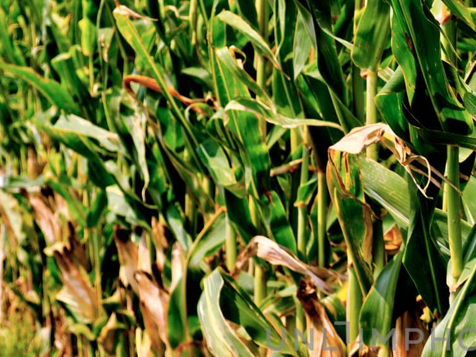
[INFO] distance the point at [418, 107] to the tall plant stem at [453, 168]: 0.09 m
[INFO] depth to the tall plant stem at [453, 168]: 1.52 m
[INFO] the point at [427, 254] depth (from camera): 1.61 m
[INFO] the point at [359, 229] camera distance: 1.74 m
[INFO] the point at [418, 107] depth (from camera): 1.51 m
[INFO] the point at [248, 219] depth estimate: 2.11 m
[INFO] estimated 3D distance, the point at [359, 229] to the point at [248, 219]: 0.43 m
